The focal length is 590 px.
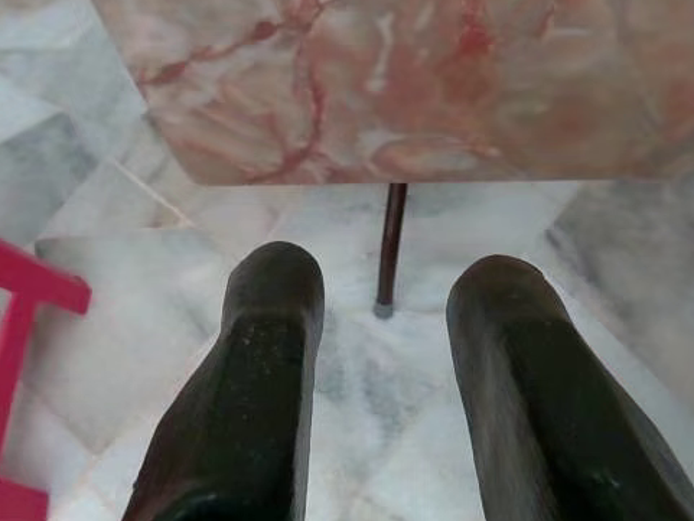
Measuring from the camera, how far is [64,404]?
0.763 m

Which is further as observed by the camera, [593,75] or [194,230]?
[194,230]

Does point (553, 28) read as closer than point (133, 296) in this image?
Yes

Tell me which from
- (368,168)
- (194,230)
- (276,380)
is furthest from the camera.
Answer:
(194,230)

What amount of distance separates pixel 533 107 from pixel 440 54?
0.093 metres

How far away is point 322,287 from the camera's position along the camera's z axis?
10.4 centimetres

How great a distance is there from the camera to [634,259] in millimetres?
775

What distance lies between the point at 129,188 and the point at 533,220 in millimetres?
593

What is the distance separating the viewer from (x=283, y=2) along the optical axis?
0.376 metres

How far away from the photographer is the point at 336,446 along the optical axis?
0.699 metres

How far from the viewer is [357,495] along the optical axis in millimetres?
674

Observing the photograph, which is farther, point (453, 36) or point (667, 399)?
point (667, 399)

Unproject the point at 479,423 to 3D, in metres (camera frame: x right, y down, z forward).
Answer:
(0.019, 0.024, 0.084)

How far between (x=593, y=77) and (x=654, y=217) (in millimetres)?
458

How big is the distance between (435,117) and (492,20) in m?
0.097

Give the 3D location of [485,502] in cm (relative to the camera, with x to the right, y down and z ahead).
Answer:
(2.0, 3.4, 8.3)

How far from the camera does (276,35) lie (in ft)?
1.311

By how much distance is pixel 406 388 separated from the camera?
719 millimetres

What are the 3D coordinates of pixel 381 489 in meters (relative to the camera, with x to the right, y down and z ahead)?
(0.039, 0.265, 0.674)

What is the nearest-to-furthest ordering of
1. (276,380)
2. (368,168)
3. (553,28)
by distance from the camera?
(276,380) → (553,28) → (368,168)

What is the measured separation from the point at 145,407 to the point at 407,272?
0.383 metres

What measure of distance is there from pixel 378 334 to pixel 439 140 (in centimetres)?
33.0

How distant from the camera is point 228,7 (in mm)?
381
